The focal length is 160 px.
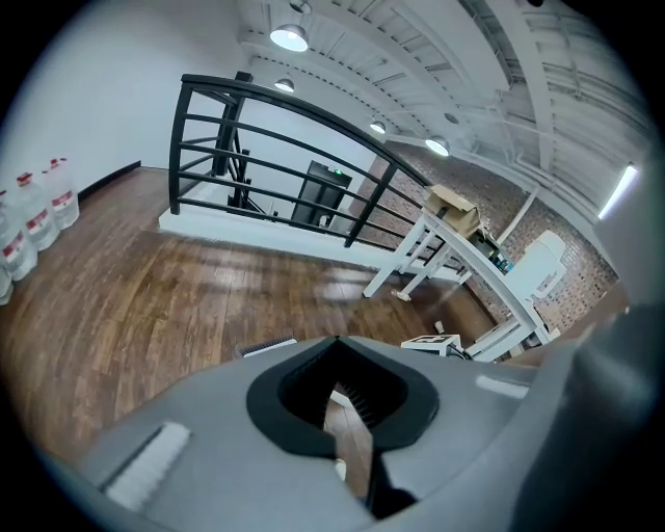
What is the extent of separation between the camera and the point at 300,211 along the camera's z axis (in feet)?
17.105

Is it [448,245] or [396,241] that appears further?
[396,241]

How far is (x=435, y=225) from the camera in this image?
771 millimetres

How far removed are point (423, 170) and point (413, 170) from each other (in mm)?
4113

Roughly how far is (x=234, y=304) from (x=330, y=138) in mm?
6073

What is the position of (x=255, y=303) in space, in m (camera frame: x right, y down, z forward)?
(-0.425, 0.233, 0.784)

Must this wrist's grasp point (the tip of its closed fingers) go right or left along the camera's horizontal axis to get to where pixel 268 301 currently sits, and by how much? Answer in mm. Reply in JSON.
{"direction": "left", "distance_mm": 374}

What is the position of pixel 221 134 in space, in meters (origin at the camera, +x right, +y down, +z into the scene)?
(-1.144, -1.302, 1.139)

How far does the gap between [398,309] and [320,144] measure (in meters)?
5.751

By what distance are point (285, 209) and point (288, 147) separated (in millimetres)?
2045

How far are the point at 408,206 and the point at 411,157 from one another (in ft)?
6.130

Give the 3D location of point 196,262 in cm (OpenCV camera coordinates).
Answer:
(-82.6, 0.8, 77.5)

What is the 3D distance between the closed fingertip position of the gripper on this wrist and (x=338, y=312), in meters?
0.931

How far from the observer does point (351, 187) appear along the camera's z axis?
6759 mm

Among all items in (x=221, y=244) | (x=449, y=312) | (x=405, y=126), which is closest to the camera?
(x=221, y=244)

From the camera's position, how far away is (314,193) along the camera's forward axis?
6.303 m

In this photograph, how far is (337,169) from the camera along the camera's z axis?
6049mm

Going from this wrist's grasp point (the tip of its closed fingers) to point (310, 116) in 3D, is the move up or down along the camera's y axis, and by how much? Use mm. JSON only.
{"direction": "up", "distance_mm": 896}

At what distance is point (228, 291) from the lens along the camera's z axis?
2.485 feet

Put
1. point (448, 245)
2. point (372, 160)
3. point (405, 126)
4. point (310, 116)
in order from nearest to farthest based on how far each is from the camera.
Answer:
point (310, 116), point (448, 245), point (405, 126), point (372, 160)

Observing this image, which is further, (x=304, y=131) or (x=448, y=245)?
(x=304, y=131)

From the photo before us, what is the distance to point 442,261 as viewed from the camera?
201.5cm

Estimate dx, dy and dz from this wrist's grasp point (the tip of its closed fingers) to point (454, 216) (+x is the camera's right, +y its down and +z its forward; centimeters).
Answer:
(58.4, -27.1, 53.1)

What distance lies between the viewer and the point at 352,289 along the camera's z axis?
1236 millimetres

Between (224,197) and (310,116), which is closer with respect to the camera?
(310,116)

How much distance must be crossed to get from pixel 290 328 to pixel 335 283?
20.74 inches

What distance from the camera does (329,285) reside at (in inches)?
45.71
